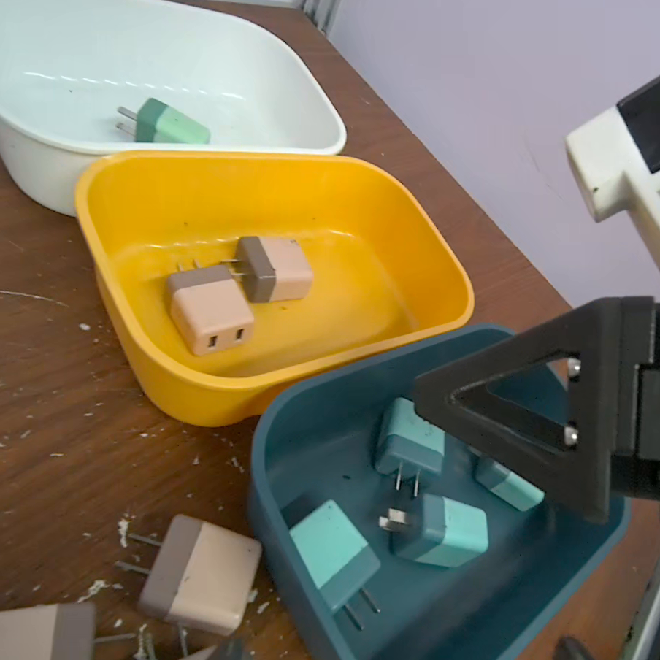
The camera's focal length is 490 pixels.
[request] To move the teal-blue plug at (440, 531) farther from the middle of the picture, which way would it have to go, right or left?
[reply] right
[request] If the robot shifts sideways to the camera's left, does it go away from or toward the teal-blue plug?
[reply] away from
